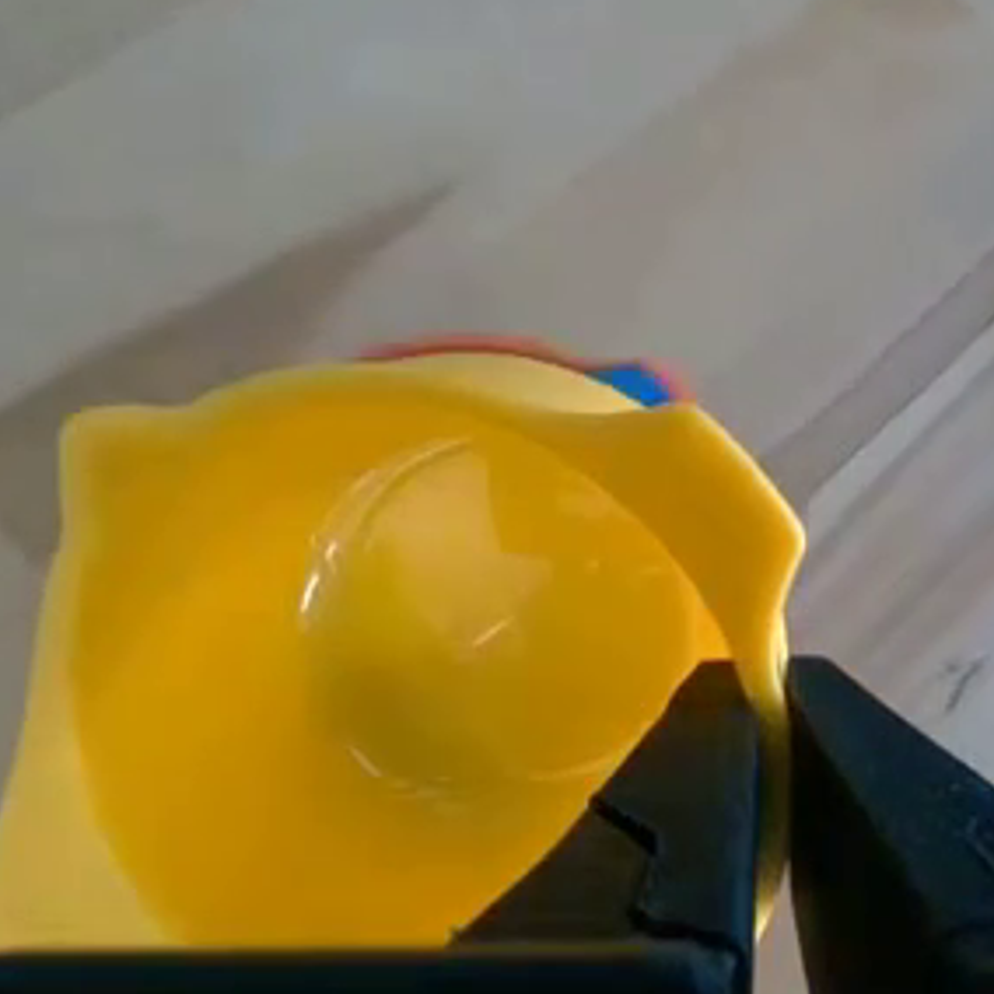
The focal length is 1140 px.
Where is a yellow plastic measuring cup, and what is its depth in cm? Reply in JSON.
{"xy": [411, 565], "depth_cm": 13.1}
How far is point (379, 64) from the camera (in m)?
0.258
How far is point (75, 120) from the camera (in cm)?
24.4
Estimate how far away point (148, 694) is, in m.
0.115
